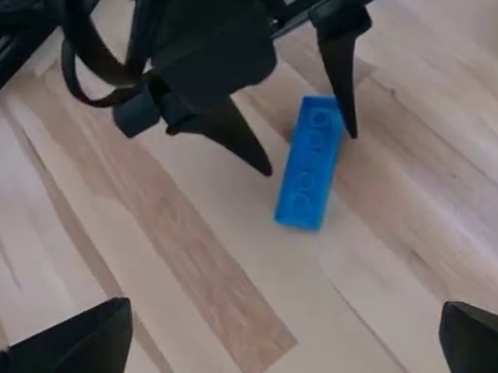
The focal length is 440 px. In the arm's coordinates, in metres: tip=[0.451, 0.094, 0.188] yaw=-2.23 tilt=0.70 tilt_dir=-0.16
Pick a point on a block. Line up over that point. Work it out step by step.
Block: at (307, 162)
Going straight down, the gripper lands at: (378, 339)
Gap right in the image ~ -0.040 m
Gap up in the image ~ 0.121 m
Image right, in the arm's axes = (cos(yaw), sin(yaw)) = (cos(-2.23), sin(-2.23)) = (-0.612, -0.790)
Image up, in the arm's axes = (-sin(yaw), cos(yaw)) = (0.790, -0.612)
Move = gap right * image right + gap up * image up = -0.040 * (-0.612, -0.790) + 0.121 * (0.790, -0.612) = (0.120, -0.042) m
Target = tip + move = (0.451, 0.094) + (0.120, -0.042) = (0.571, 0.052) m
Length of the move = sqrt(0.120**2 + (-0.042)**2) = 0.127 m
Already lined up (within 0.02 m)? 0.127 >= 0.02, so no
